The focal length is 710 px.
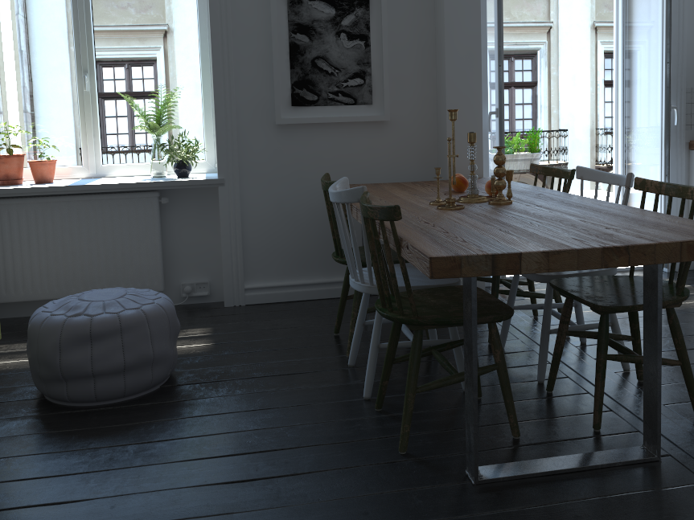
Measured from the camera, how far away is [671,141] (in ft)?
14.9

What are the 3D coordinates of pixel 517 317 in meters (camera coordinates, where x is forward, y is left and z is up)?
(3.81, -0.91, -0.31)

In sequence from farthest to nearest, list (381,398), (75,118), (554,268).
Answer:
(75,118), (381,398), (554,268)

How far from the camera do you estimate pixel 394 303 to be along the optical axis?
2.52 meters

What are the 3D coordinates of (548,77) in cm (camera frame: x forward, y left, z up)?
(1291, -377, 341)

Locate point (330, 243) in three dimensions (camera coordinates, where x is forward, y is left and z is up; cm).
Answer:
(435, 10, 11)

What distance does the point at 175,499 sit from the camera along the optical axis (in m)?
2.18

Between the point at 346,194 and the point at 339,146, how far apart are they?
1.58m

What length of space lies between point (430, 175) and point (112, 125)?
2.03 meters

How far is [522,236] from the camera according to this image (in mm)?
2203

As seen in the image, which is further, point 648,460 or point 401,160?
point 401,160

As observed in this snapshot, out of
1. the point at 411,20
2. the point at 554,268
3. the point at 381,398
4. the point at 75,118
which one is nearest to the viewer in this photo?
the point at 554,268

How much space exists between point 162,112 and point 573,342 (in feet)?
8.95

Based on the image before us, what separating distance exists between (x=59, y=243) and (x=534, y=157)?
154 inches

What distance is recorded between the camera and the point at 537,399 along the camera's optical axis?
278 centimetres

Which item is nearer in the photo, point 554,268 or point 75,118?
point 554,268

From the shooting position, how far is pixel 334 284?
439 centimetres

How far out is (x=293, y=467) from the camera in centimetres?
234

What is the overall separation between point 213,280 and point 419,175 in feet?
4.65

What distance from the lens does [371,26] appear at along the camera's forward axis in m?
4.13

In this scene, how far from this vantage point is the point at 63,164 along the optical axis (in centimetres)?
447

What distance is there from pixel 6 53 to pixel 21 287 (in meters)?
1.44

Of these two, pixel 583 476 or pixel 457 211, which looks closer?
pixel 583 476
